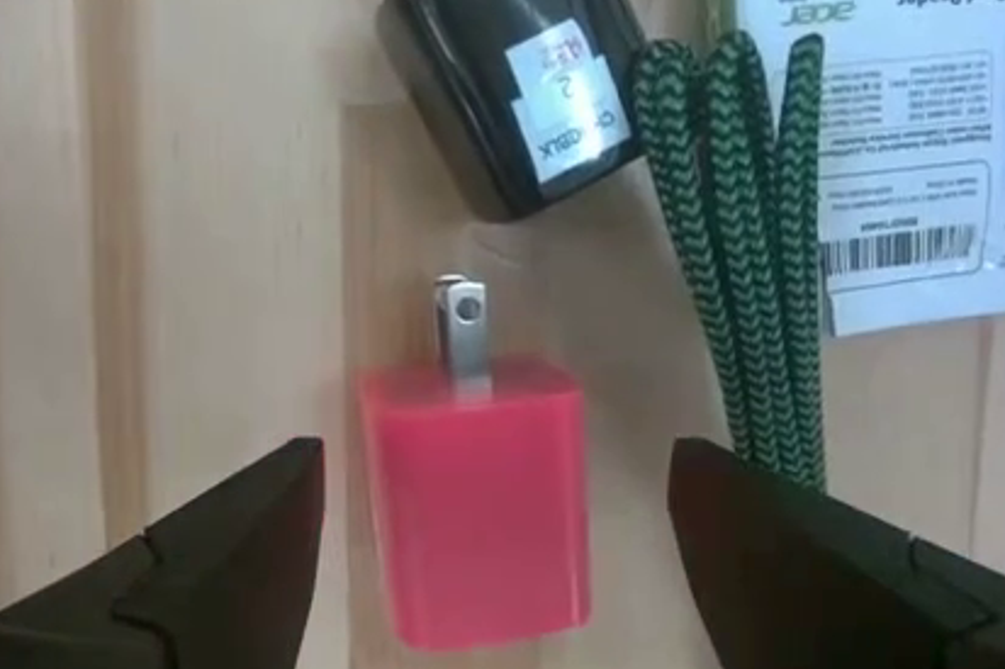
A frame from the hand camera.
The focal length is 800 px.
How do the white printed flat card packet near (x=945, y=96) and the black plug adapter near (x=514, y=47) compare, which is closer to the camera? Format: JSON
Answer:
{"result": "black plug adapter"}
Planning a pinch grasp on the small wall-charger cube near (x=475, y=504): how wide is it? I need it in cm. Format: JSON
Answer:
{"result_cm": 3.2}
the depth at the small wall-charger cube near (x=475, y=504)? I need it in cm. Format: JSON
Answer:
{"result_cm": 11.9}
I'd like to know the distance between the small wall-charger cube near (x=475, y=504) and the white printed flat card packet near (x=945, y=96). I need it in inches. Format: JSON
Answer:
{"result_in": 4.3}
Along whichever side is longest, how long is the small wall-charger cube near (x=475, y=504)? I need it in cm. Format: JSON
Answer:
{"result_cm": 5.7}
